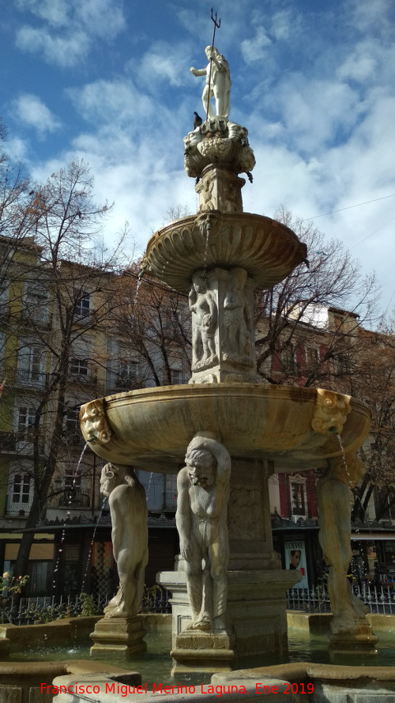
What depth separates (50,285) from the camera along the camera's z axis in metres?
18.1

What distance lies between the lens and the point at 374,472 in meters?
23.3

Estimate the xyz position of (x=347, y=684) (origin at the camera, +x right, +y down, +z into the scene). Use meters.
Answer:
(0.99, 2.19, 3.91)

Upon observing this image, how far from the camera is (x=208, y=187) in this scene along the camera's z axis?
26.8 ft

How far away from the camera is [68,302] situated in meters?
19.8

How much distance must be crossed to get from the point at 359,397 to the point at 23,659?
18.9m

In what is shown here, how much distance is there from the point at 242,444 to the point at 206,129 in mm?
4706

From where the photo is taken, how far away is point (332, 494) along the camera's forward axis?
6402 millimetres

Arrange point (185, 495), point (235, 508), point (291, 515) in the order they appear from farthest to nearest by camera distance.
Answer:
point (291, 515) > point (235, 508) > point (185, 495)

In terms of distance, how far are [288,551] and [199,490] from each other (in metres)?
13.6

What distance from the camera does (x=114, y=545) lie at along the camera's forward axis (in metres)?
6.56

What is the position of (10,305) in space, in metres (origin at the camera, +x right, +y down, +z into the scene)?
(-5.27, -1.29, 16.75)

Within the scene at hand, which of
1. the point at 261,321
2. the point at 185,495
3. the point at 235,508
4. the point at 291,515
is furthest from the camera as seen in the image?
the point at 291,515

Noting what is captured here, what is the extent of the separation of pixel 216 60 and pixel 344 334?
11.9m

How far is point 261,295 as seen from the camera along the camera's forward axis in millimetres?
19156

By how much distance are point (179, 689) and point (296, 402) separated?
2.71 meters

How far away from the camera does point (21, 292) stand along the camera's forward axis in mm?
21000

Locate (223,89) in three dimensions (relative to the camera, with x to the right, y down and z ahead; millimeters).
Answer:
(397, -3922, 8914)

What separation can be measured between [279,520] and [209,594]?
16153 millimetres

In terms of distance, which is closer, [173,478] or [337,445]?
[337,445]

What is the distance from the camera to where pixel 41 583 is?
24.5 metres

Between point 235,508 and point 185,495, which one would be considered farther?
point 235,508
